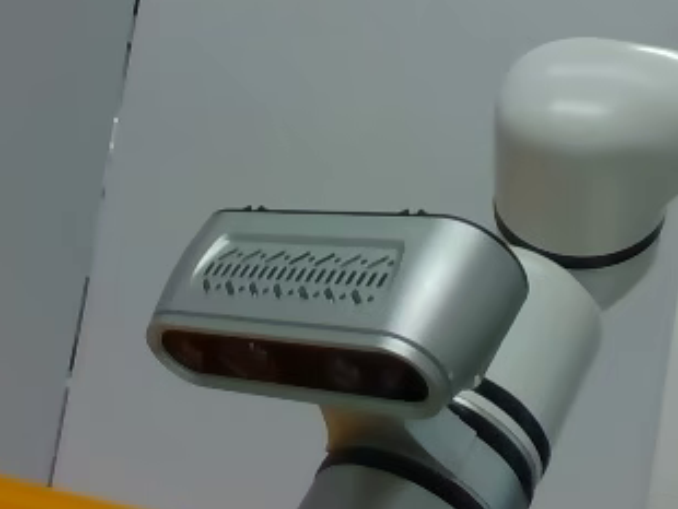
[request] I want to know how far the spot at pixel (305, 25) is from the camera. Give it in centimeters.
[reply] 93.9 cm
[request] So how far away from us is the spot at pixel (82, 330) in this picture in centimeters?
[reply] 95.3 cm
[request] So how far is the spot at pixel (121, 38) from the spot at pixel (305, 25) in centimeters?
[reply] 13.2 cm
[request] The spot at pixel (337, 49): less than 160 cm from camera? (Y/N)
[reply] Y
